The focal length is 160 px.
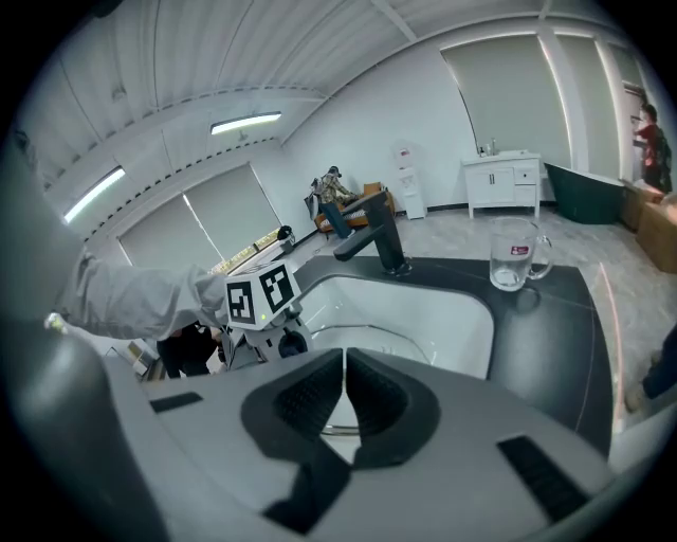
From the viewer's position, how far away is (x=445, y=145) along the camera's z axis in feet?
5.858

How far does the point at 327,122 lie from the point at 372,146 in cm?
113.7

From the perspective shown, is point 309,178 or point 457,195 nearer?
point 457,195

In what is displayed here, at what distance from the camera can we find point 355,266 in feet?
1.498

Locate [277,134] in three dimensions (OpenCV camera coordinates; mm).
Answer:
(-1705, -3428, 3173)

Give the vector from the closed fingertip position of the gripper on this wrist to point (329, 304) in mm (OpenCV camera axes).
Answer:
(-41, 57, 391)

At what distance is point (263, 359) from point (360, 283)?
281mm

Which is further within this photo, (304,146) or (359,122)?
(304,146)

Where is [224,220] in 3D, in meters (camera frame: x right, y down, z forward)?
(-2.717, -1.110, 3.040)

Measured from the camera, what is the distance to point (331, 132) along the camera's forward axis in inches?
103.98

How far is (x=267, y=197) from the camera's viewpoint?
3.574 m

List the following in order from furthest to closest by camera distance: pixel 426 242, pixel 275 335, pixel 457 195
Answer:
pixel 457 195 > pixel 426 242 > pixel 275 335

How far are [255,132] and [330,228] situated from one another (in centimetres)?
276.1

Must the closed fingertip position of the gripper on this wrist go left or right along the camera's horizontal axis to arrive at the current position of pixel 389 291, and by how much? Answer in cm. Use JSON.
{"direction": "right", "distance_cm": 10.8}

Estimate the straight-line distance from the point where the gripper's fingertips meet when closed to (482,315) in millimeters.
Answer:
245

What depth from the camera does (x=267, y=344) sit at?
0.195 m

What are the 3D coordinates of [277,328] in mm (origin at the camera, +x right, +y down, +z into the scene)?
(-101, 89, 223)

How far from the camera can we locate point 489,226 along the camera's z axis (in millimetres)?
1541

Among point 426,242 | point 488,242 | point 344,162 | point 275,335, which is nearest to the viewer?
point 275,335

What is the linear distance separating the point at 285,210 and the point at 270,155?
1.512 m

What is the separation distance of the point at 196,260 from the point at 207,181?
1775mm

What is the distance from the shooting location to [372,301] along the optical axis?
0.403 metres

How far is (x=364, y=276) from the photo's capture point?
0.392 m

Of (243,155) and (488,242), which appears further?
(243,155)

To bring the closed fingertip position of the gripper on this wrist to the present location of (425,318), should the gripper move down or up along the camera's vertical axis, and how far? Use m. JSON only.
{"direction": "down", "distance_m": 0.050}

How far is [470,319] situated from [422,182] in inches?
112.93

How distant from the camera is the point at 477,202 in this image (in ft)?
5.446
